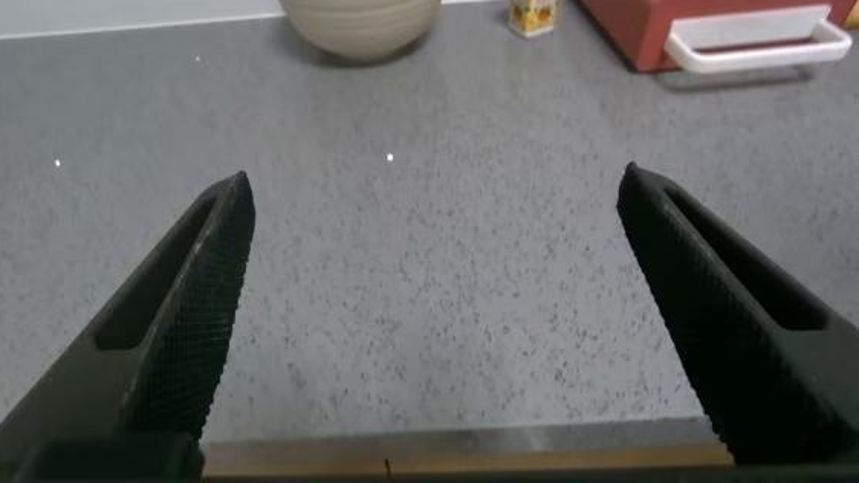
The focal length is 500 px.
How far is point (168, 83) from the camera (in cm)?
55.7
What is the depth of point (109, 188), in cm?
42.9
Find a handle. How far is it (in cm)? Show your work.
Position in the image: (795, 23)
Opposite edges: (665, 49), (843, 31)
Apparent span = √((843 - 665)² + (49 - 31)²) = 179 px
Real span ≈ 15.7 cm
Distance from the camera = focal length × real span / apparent span = 500 × 15.7 / 179 = 43.9 cm
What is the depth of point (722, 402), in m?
0.082
